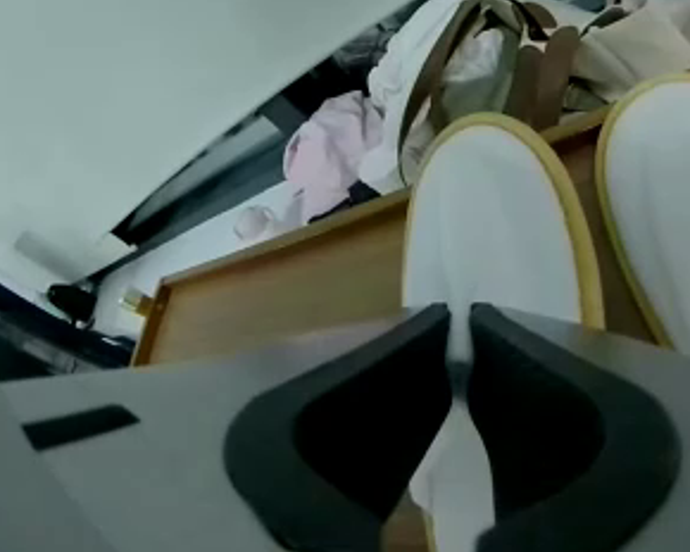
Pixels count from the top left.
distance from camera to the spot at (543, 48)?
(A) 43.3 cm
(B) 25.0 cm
(B) 25.0 cm

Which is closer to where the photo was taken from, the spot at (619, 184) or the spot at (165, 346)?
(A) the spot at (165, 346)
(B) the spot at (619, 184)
(B) the spot at (619, 184)

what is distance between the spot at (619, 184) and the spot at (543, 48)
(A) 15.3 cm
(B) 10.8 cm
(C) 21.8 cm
(C) 21.8 cm

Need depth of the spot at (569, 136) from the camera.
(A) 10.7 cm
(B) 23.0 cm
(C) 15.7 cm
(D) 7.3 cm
(C) 15.7 cm

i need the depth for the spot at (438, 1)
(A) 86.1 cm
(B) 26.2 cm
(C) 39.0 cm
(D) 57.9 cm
(C) 39.0 cm

